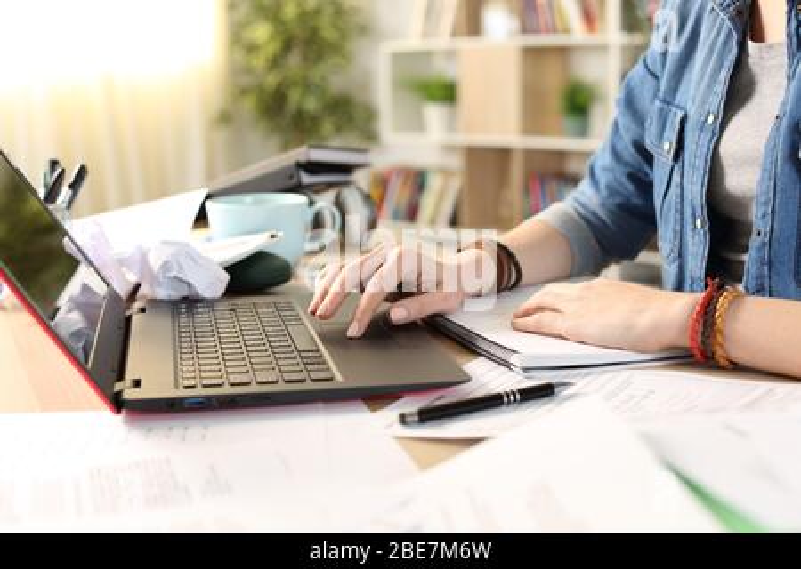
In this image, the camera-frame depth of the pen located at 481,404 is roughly 1.14m.
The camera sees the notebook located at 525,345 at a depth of 1.26m.
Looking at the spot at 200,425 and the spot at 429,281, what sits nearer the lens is the spot at 200,425.
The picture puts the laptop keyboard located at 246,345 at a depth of 1.27m.
